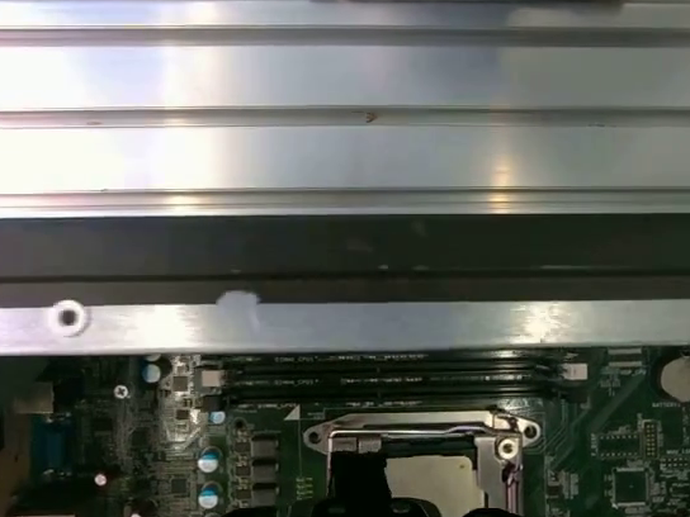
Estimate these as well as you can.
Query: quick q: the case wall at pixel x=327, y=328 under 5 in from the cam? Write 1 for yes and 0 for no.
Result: 1
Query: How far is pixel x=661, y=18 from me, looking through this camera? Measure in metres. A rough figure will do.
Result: Around 0.26 m
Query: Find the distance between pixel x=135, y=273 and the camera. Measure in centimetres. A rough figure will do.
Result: Around 7 cm
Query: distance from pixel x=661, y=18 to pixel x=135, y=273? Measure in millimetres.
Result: Around 295 mm
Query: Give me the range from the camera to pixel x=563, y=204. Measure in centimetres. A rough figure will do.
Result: Around 26 cm
